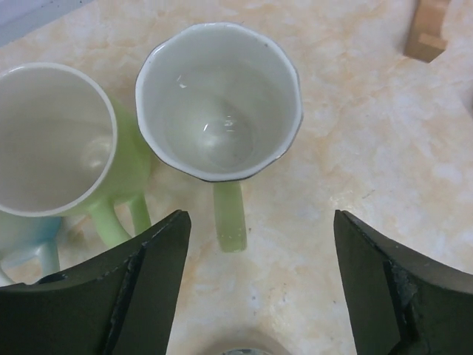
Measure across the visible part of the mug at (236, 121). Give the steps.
Real span ≈ 7.5 cm
Opposite edges: (173, 166), (298, 79)
Apparent span = √((298 − 173)² + (166 − 79)²) = 152 px
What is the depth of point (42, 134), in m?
0.21
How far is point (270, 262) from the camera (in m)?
0.26
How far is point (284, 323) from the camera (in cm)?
25.7
